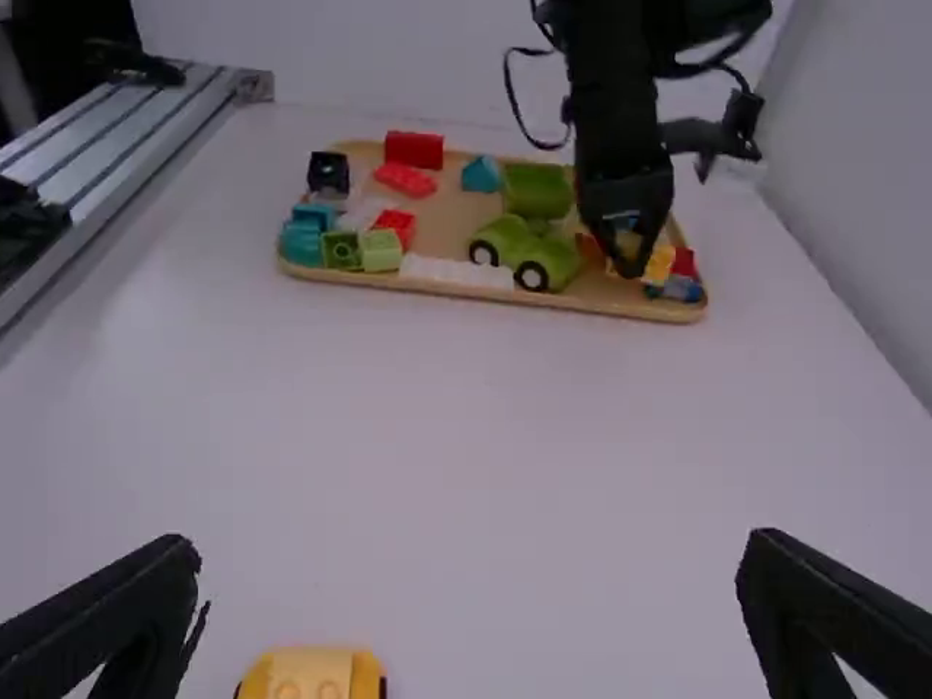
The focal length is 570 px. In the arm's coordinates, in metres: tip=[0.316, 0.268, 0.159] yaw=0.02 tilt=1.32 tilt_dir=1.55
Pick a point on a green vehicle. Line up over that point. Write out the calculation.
Green vehicle: at (542, 255)
Where the gripper would land: below the image
Offset right in the image: about 0.081 m
Offset up in the image: about 0.371 m
Image right, in the arm's axes = (cos(yaw), sin(yaw)) = (cos(0.02), sin(0.02)) = (1.000, 0.020)
Image up, in the arm's axes = (-sin(yaw), cos(yaw)) = (-0.020, 1.000)
Move = offset right * image right + offset up * image up = 0.081 * (1.000, 0.020) + 0.371 * (-0.020, 1.000) = (0.074, 0.373) m
Goal = tip + move = (0.316, 0.268) + (0.074, 0.373) = (0.390, 0.641) m
Length of the move = sqrt(0.074^2 + 0.373^2) = 0.380 m
Lined up to begin with (within 0.02 m)? 0.380 >= 0.02, so no
